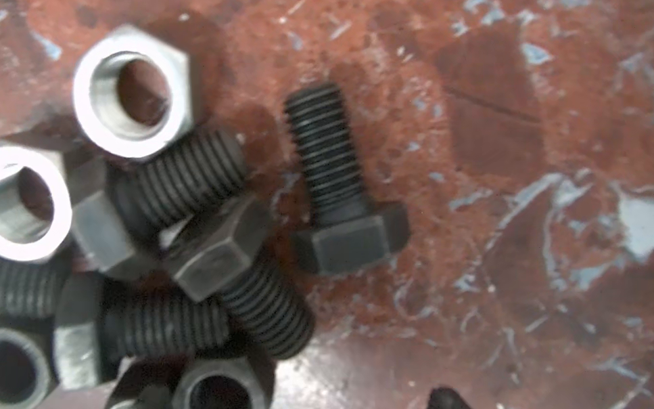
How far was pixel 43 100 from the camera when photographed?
0.098 metres

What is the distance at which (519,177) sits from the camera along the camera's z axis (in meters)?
0.106

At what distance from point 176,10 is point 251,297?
0.195 ft

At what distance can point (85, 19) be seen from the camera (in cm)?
9.4

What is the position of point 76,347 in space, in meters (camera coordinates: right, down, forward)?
(-0.050, 0.026, 0.090)

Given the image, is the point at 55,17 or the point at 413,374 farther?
the point at 413,374

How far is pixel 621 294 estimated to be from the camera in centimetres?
11.5

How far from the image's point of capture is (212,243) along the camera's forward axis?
8.5 cm

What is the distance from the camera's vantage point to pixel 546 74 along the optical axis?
0.100 m

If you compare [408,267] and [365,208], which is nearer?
[365,208]

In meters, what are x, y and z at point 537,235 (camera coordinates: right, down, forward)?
(0.048, 0.006, 0.110)

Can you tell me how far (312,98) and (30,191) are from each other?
0.070 m

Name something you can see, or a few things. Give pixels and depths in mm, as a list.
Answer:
- dark nut [223,399]: 113 mm

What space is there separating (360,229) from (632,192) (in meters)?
0.066

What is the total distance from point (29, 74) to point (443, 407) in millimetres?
109

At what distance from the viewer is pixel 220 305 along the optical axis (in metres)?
0.101

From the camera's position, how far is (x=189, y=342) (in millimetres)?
100
